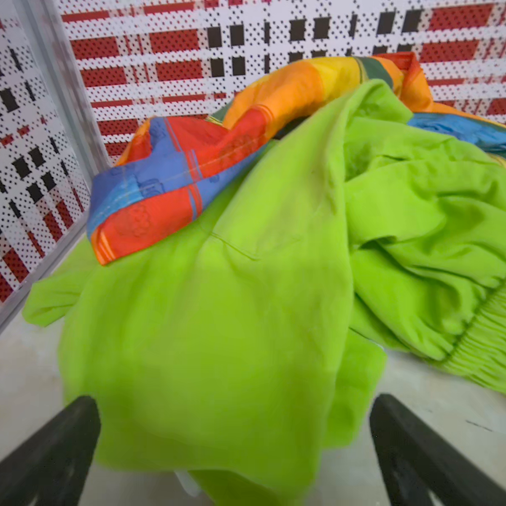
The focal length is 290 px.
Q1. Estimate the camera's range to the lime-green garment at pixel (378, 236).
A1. Approximately 14.2 cm

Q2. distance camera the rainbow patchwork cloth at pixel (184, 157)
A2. Approximately 16.2 cm

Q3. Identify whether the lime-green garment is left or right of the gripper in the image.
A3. Right

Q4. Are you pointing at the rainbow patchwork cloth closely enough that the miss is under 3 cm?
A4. No

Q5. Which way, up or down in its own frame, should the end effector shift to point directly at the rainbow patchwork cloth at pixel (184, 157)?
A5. Up

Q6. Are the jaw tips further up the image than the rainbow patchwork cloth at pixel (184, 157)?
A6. No

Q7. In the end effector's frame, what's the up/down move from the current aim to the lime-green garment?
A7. Up by 3.0 cm

